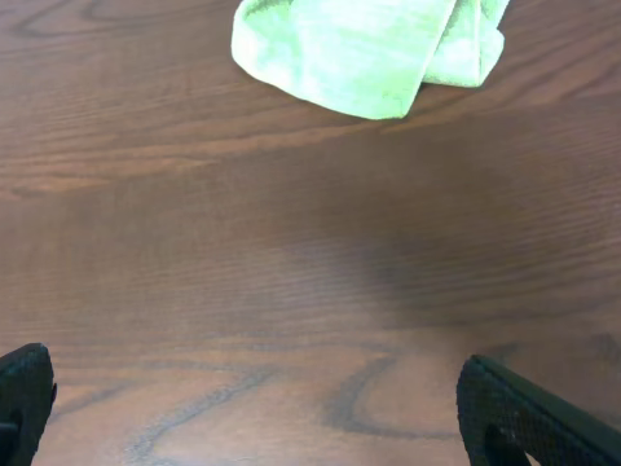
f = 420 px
Centering the tool tip on the green cloth at (348, 52) calls for a sideways translation of 79 millimeters right.
In the gripper's forward direction, the gap from the tips to the green cloth at (348, 52) measures 320 millimeters.
Pointing the TCP at the green cloth at (348, 52) means moving it in the image up.
